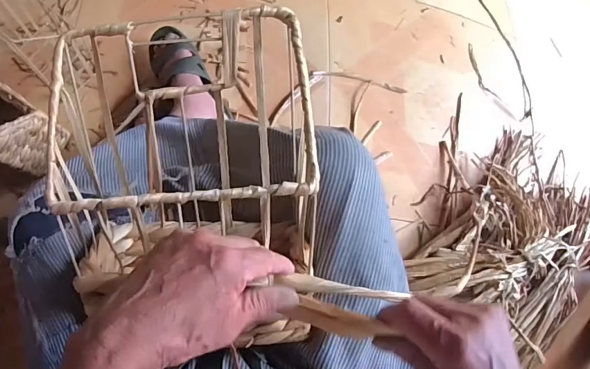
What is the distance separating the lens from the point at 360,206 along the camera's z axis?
17.18 inches

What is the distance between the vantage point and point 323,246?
0.42 metres

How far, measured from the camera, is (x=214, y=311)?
0.26 metres

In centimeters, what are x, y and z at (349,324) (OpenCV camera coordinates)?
(4.3, 10.0, 30.0)

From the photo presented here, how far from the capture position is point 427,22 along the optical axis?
104.9 cm

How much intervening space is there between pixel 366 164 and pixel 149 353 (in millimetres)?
303

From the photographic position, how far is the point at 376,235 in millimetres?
432

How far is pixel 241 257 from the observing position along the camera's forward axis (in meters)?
0.28

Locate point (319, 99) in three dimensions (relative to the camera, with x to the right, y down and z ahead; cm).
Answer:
(6.1, -19.3, 95.2)

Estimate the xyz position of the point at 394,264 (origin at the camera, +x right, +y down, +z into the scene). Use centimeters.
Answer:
(10.7, 8.0, 43.8)

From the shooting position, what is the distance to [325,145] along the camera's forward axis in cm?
46.3

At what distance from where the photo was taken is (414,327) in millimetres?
275

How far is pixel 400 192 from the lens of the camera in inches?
36.89
